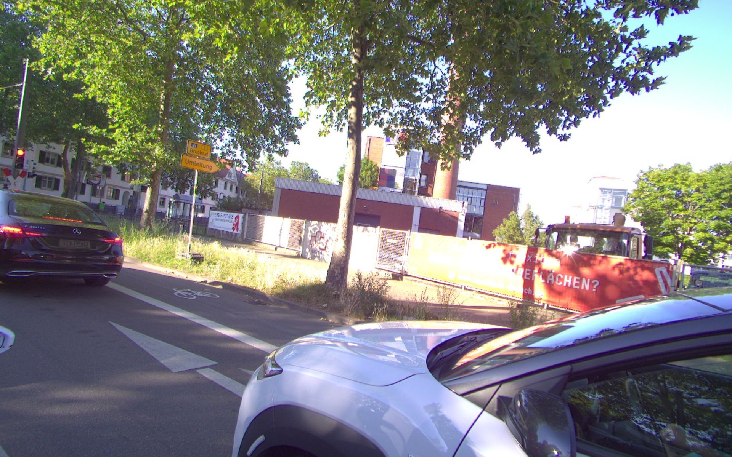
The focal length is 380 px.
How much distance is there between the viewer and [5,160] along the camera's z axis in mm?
43758

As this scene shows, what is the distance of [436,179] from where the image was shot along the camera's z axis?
55100 millimetres

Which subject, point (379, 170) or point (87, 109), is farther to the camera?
point (379, 170)

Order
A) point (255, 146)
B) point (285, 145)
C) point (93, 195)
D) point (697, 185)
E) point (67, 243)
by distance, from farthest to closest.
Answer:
point (93, 195) → point (697, 185) → point (255, 146) → point (285, 145) → point (67, 243)

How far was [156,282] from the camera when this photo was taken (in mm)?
7980

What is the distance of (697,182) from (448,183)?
3220cm

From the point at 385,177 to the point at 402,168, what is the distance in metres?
2.82

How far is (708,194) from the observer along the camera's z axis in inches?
893

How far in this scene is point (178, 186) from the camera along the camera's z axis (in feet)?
191

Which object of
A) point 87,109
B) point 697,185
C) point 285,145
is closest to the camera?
point 285,145

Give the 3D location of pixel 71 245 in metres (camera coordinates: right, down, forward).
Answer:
(-4.40, 0.10, 5.58)

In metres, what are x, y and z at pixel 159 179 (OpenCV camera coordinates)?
(-8.83, -2.42, 15.93)

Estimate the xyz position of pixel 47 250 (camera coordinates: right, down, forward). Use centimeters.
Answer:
(-453, 17, 532)

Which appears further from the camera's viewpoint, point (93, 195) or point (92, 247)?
point (93, 195)

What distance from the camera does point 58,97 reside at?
27.0 m

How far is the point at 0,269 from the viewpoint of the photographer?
5015 millimetres

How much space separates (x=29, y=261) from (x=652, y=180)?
104 ft

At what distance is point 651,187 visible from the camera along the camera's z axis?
82.3 feet

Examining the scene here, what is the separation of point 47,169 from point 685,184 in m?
65.2

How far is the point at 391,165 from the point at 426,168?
10.8 m

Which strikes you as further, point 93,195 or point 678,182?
point 93,195

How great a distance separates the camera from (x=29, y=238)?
17.1 ft

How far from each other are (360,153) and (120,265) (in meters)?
4.87
